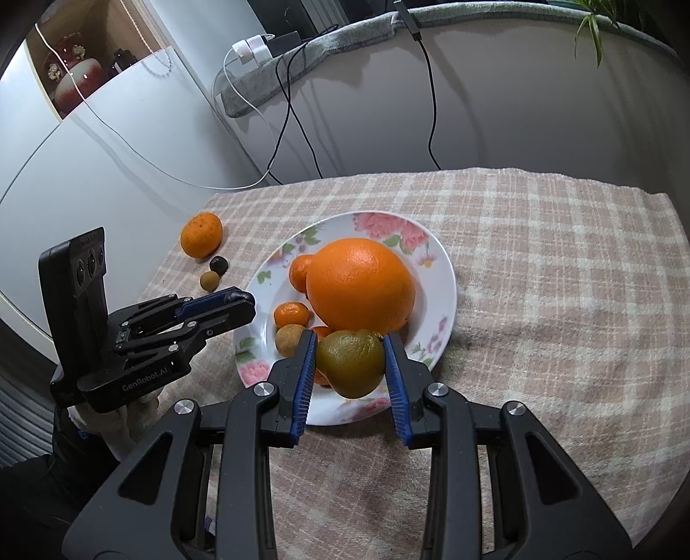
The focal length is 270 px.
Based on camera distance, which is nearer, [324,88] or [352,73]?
[352,73]

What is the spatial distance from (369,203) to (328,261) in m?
0.150

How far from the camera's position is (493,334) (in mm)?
157

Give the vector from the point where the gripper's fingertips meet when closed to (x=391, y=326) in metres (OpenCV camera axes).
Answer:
(0.025, -0.005, 0.023)

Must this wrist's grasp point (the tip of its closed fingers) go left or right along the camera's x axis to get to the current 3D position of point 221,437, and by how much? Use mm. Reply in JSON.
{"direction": "left", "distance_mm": 39}

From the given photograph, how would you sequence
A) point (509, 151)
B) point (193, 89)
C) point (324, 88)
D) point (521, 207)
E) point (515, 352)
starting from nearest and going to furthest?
point (515, 352), point (521, 207), point (509, 151), point (324, 88), point (193, 89)

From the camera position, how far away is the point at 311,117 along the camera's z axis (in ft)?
1.474

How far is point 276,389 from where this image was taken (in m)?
0.075

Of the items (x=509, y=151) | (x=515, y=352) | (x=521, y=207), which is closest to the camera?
(x=515, y=352)

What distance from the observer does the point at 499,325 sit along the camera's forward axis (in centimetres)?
15.8

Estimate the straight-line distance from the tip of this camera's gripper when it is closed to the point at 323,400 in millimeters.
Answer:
52

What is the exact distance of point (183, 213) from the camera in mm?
489

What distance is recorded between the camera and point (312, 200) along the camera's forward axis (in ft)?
1.121

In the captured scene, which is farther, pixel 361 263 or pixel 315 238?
pixel 315 238

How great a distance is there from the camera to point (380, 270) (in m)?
0.148

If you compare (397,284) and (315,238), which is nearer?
(397,284)

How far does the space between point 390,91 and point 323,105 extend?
0.436ft

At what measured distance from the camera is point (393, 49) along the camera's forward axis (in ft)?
0.924

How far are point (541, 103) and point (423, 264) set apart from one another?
0.333 meters

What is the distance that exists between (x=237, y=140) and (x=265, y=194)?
29.9cm

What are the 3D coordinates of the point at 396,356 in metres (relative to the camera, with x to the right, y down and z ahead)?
(0.019, 0.033, 0.099)

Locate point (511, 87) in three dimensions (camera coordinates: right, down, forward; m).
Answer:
(0.232, -0.262, 0.253)

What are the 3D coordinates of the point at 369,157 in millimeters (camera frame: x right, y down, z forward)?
(43, -225, 484)

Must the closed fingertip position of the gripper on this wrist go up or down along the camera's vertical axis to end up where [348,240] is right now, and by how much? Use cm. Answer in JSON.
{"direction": "up", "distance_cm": 5.7}

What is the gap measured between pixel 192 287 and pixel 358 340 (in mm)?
319

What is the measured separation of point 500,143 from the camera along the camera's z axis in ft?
1.113

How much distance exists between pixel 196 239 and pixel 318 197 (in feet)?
0.616
